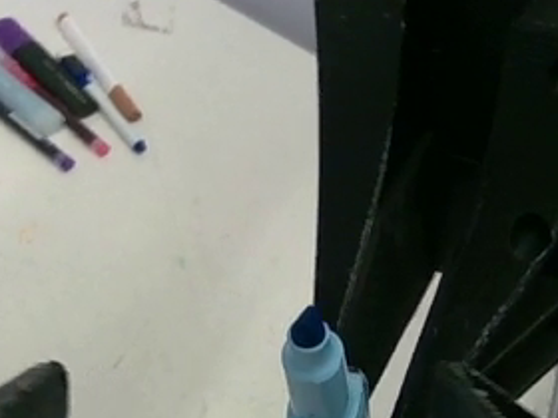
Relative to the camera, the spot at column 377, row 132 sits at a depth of 6 inches.
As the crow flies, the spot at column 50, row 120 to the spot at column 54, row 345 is 7 inches.
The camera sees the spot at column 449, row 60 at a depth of 6 inches.
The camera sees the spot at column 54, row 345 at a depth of 18 inches.
